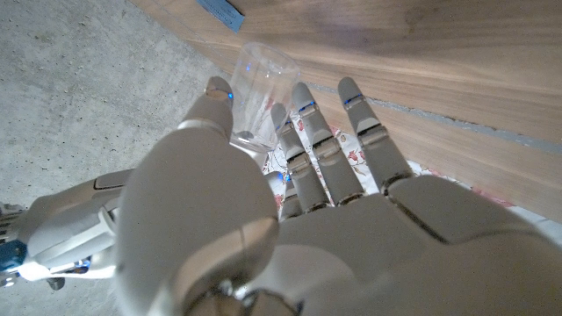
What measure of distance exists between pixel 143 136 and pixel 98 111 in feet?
0.435

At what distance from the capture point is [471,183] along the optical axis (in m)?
0.352

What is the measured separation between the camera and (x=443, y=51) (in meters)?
0.128

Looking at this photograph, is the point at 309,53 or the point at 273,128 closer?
the point at 273,128

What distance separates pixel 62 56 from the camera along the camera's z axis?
0.504 meters

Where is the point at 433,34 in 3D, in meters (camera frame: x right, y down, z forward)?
(0.097, -0.073, 0.121)

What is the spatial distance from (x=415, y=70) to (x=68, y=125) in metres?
0.818

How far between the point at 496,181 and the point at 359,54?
0.916ft

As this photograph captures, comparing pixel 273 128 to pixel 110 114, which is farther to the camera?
pixel 110 114

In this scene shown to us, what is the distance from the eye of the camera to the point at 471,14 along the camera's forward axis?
9.9 cm

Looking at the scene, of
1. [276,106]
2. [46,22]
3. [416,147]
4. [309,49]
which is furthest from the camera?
[46,22]

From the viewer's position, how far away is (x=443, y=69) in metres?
0.143

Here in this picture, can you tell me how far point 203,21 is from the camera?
1.123 feet

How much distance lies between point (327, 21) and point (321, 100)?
0.745 feet

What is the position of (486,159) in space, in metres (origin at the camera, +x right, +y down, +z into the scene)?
(0.252, -0.004, 0.235)

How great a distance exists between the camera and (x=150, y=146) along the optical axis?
714 mm

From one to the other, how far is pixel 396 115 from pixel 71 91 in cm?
78.6

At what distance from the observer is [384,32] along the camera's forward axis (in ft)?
0.460

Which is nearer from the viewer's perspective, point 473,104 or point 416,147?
point 473,104

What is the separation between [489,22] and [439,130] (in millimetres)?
162

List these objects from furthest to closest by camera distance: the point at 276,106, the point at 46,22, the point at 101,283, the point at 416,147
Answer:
the point at 101,283 > the point at 46,22 > the point at 416,147 > the point at 276,106

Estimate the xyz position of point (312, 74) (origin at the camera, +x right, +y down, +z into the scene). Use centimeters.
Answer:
(5.2, -12.1, 28.9)

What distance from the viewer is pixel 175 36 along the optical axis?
0.627m
